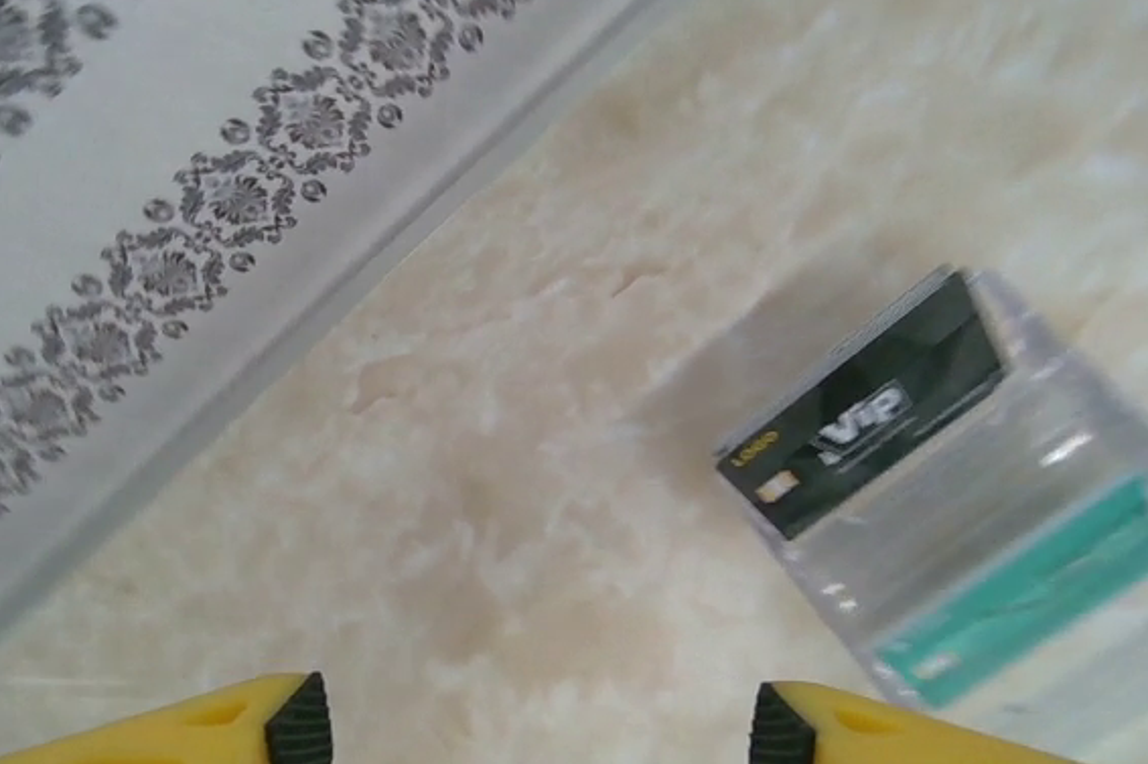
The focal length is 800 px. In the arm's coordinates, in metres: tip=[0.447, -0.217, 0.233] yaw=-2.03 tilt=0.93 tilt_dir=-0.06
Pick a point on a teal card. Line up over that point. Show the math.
Teal card: at (1100, 550)
Where the gripper would land: (833, 735)
Offset right in the picture ≈ 0.085 m
Offset up in the picture ≈ 0.049 m
Picture right, in the arm's axes = (cos(yaw), sin(yaw)) = (cos(-2.03), sin(-2.03)) = (-0.443, -0.896)
Picture up, in the arm's axes = (-sin(yaw), cos(yaw)) = (0.896, -0.443)
Move = offset right × picture right + offset up × picture up = 0.085 × (-0.443, -0.896) + 0.049 × (0.896, -0.443) = (0.006, -0.098) m
New position = tip + move = (0.447, -0.217) + (0.006, -0.098) = (0.453, -0.315) m
Distance to move = √(0.006² + (-0.098)²) = 0.098 m
Lined up before the move (within 0.02 m)? 0.098 ≥ 0.02, so no
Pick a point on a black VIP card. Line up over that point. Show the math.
Black VIP card: at (905, 377)
Where the gripper would land: (833, 735)
Offset right in the picture ≈ 0.043 m
Offset up in the picture ≈ 0.102 m
Picture right, in the arm's axes = (cos(yaw), sin(yaw)) = (cos(-2.03), sin(-2.03)) = (-0.443, -0.896)
Picture up, in the arm's axes = (-sin(yaw), cos(yaw)) = (0.896, -0.443)
Move = offset right × picture right + offset up × picture up = 0.043 × (-0.443, -0.896) + 0.102 × (0.896, -0.443) = (0.072, -0.084) m
New position = tip + move = (0.447, -0.217) + (0.072, -0.084) = (0.519, -0.301) m
Distance to move = √(0.072² + (-0.084)²) = 0.111 m
Lined up before the move (within 0.02 m)? 0.111 ≥ 0.02, so no
